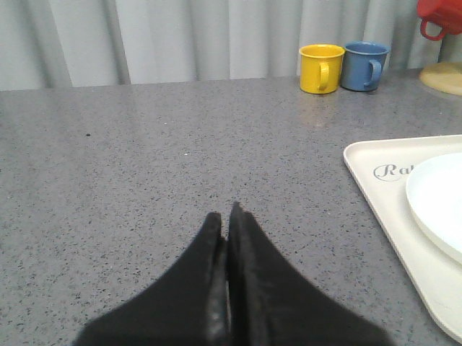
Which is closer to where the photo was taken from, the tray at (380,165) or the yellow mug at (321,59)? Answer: The tray is closer to the camera.
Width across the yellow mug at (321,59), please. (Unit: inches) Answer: Best guess: 2.7 inches.
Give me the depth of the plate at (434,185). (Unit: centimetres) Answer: It's roughly 37.7 centimetres from the lens.
